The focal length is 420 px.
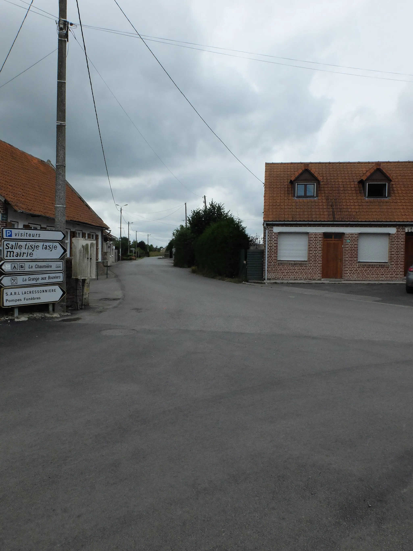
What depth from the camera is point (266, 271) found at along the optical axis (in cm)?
2294

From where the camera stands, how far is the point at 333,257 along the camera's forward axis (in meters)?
22.6

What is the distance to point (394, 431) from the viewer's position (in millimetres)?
4043

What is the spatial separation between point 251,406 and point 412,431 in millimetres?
1607

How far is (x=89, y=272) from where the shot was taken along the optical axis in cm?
1194

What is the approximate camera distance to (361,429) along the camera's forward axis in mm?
4090

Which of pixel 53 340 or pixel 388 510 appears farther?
pixel 53 340

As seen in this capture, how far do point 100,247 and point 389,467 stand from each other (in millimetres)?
31158

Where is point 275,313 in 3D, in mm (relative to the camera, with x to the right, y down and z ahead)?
(1914, 1051, 11609)

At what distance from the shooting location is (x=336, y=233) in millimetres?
22453

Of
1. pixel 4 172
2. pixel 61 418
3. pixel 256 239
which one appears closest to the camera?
pixel 61 418

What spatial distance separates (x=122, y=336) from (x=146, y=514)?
5.80 meters

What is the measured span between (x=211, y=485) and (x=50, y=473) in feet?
4.19

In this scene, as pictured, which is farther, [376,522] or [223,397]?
[223,397]

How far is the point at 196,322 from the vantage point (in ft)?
32.7

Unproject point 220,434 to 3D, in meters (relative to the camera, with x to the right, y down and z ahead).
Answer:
(0.13, 1.51, 3.96)

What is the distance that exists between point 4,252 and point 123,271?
24133 mm

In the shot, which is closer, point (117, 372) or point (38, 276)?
point (117, 372)

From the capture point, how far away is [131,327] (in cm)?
933

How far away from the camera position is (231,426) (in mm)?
4133

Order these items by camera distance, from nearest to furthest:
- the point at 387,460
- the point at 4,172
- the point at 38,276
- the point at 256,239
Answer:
the point at 387,460 < the point at 38,276 < the point at 4,172 < the point at 256,239

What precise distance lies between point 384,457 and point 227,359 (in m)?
3.36

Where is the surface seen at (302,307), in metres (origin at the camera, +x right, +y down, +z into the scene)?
(3.00, 0.99, 13.02)
